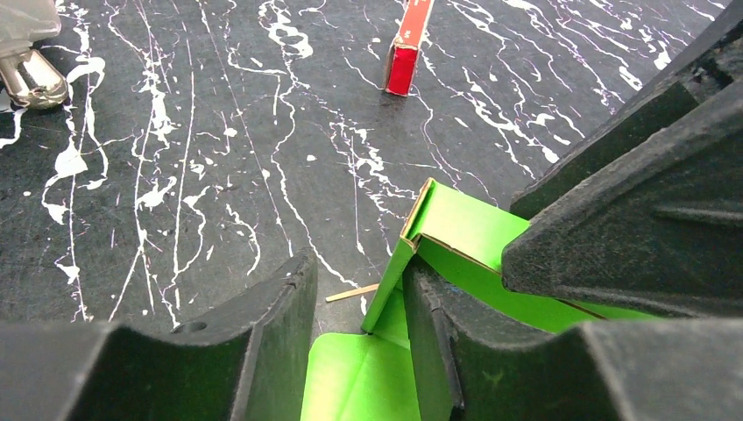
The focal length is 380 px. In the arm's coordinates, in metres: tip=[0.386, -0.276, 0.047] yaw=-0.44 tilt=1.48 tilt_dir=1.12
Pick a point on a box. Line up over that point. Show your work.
Box: at (408, 39)
Spot straight below the gripper: (349, 290)
Gap right in the image ≈ 0.026 m
Gap up in the image ≈ 0.142 m
Image right, in the arm's axes = (cos(yaw), sin(yaw)) = (cos(-0.44), sin(-0.44)) = (0.905, -0.426)
Image up, in the arm's axes = (-sin(yaw), cos(yaw)) = (0.426, 0.905)
Move = gap right × image right + gap up × image up = 0.026 × (0.905, -0.426) + 0.142 × (0.426, 0.905) = (0.084, 0.117) m
Goal = tip + move = (0.386, -0.276) + (0.084, 0.117) = (0.470, -0.159) m
Length of the move = √(0.084² + 0.117²) = 0.144 m
Lined up before moving (within 0.02 m)? 0.144 ≥ 0.02, so no
